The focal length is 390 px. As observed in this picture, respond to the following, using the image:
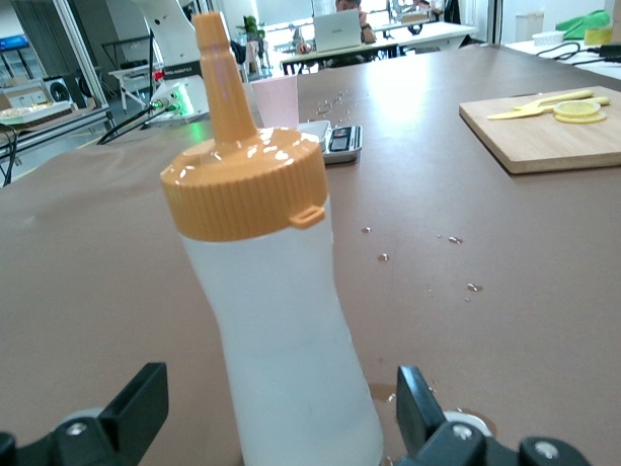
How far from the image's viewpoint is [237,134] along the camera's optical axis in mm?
118

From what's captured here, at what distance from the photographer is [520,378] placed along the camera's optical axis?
21.8cm

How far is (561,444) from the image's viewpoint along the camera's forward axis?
0.096 meters

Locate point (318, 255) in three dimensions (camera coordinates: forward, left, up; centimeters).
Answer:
(12.5, -0.3, -0.7)

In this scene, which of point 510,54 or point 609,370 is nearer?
point 609,370

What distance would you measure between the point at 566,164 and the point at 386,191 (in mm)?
202

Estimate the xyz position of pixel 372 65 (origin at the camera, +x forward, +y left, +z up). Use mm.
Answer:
(1595, -253, 687)

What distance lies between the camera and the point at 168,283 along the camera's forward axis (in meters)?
0.366

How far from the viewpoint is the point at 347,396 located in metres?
0.158

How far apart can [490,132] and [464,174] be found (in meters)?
0.125

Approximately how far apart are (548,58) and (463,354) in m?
1.192

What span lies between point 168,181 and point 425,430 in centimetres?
10.5

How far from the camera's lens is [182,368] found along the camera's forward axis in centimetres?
26.7

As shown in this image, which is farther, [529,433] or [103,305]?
[103,305]

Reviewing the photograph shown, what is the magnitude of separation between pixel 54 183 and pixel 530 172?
79.7cm

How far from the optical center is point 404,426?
0.446 feet

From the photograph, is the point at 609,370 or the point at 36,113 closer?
the point at 609,370

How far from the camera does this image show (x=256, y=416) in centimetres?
15.2

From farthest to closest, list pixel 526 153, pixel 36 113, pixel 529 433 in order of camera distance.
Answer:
pixel 36 113 > pixel 526 153 > pixel 529 433

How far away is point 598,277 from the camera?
10.99 inches

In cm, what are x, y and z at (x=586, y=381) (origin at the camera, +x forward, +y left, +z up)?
(20.9, -14.9, -8.0)

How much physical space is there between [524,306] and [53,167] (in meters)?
0.950

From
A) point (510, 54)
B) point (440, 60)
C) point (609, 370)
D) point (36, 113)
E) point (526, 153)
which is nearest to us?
point (609, 370)
